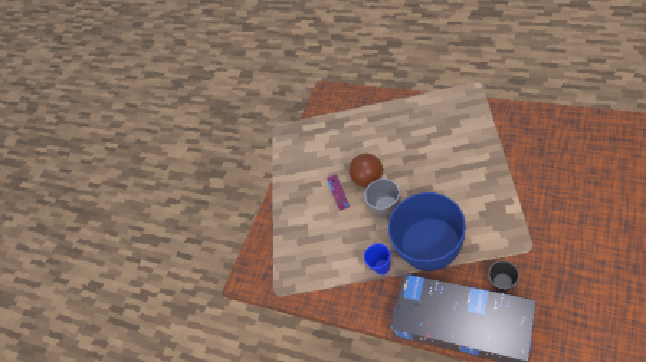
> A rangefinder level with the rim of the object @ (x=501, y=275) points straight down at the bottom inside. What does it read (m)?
0.033
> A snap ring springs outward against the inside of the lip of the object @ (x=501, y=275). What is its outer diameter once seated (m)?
0.044
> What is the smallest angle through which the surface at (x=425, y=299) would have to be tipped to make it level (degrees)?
0
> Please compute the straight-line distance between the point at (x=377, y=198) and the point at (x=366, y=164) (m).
0.073
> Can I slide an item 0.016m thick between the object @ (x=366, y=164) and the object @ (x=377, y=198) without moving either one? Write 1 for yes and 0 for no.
0
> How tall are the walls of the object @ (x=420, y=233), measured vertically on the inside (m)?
0.070
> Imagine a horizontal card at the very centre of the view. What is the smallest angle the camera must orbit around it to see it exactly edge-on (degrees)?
54
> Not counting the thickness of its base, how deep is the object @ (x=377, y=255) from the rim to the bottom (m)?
0.049
